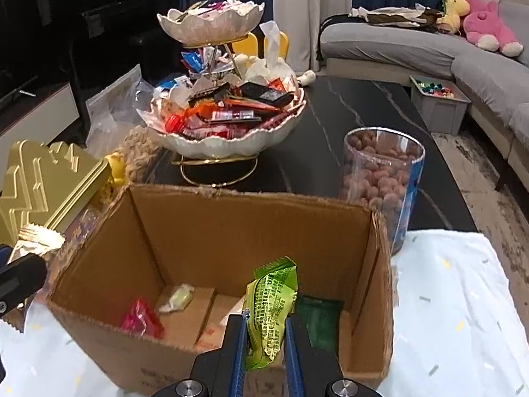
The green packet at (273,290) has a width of 1.4 cm.
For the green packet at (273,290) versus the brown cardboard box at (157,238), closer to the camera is the green packet.
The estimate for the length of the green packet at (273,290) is 4.0 cm.
